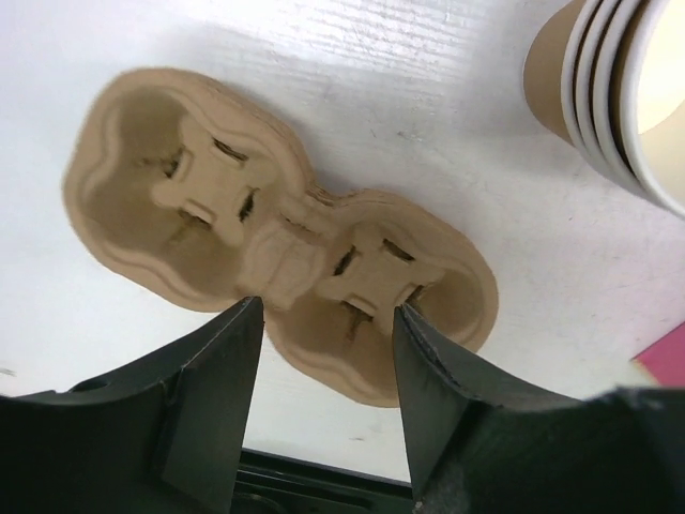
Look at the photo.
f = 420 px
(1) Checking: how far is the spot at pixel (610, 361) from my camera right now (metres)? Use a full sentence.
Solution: The z-distance from the camera to the spot at pixel (610, 361) is 0.286 m.
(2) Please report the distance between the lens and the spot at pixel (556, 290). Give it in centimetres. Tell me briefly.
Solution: The spot at pixel (556, 290) sits 26.9 cm from the camera.
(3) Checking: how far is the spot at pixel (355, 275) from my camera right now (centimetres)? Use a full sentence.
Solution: The spot at pixel (355, 275) has a depth from the camera of 24.8 cm.
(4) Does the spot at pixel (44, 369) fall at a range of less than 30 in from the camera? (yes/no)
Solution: yes
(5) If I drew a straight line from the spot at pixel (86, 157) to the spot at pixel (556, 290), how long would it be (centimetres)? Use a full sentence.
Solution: The Euclidean distance from the spot at pixel (86, 157) to the spot at pixel (556, 290) measures 27.4 cm.
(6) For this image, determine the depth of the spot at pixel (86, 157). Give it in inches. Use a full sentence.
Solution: The spot at pixel (86, 157) has a depth from the camera of 7.4 in.
